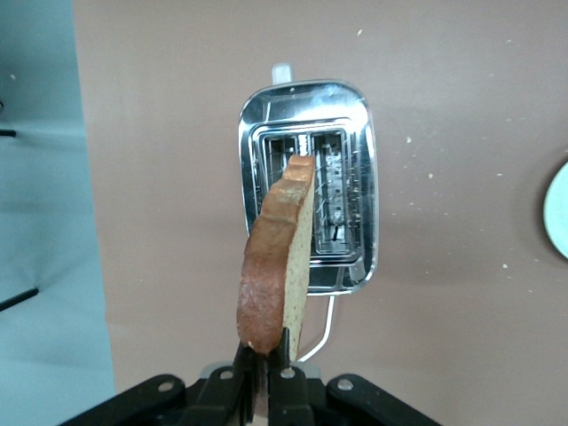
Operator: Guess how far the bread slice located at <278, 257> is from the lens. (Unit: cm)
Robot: 12.5 cm
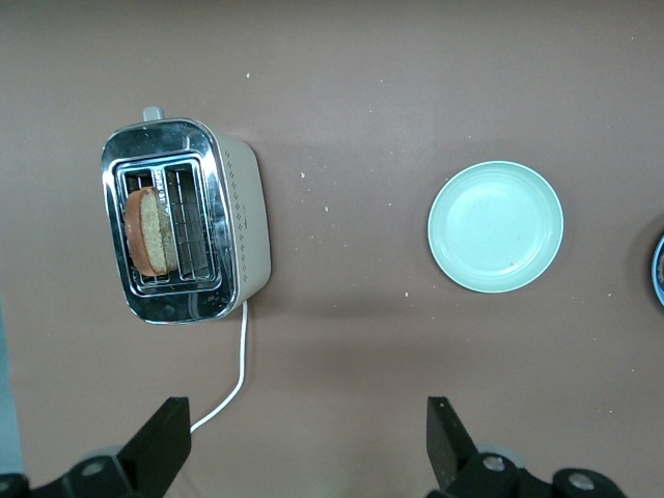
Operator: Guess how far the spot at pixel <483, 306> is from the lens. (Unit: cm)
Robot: 63.9 cm
